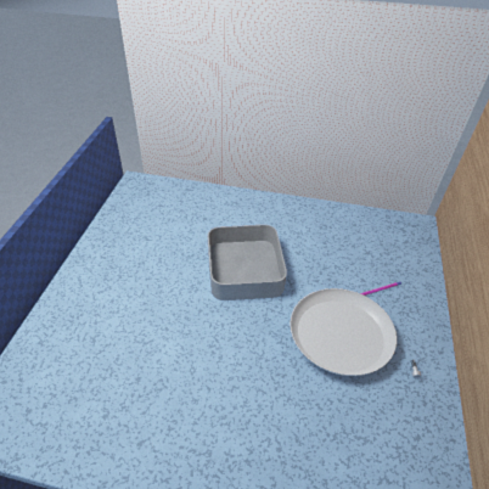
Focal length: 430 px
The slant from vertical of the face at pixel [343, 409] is 90 degrees.
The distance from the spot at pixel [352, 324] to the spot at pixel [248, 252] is 34.7 cm.
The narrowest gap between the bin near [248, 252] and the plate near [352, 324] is 6.0 cm.
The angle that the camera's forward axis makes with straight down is 46 degrees.
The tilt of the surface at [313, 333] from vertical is 90 degrees.
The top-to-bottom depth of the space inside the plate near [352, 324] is 2.5 cm.
